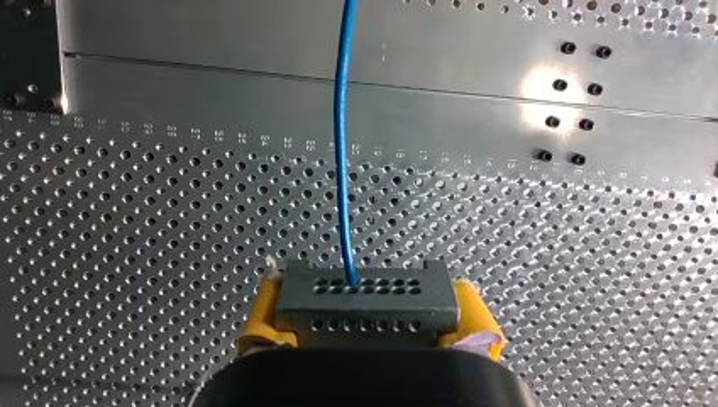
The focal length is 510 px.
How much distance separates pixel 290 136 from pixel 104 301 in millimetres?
243

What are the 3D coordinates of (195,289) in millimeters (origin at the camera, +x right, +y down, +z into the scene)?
(-159, 68, 489)

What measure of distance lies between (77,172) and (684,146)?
536 millimetres

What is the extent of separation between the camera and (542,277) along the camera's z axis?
1.602ft

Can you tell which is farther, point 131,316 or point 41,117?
point 131,316

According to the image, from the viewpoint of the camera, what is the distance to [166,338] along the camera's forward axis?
50.5cm

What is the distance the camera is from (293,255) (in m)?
0.481

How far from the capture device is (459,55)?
425 mm

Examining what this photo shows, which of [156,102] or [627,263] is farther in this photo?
[627,263]

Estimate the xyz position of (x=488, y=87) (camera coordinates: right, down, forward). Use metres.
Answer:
(0.108, -0.110, 0.433)

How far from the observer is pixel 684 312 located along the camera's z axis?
0.501m

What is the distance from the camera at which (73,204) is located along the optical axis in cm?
46.3

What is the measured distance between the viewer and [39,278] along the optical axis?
0.484 m

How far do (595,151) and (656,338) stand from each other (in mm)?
207

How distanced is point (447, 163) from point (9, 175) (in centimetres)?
38.9

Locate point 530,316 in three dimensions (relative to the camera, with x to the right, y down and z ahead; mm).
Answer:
(166, 96, 501)

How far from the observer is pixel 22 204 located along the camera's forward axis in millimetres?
461

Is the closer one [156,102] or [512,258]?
[156,102]

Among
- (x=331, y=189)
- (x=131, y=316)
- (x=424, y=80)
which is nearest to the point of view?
(x=424, y=80)

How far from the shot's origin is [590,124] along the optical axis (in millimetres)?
440

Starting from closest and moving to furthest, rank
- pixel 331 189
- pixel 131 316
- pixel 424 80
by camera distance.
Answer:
1. pixel 424 80
2. pixel 331 189
3. pixel 131 316

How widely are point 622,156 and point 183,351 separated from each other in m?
0.452

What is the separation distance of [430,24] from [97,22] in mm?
271
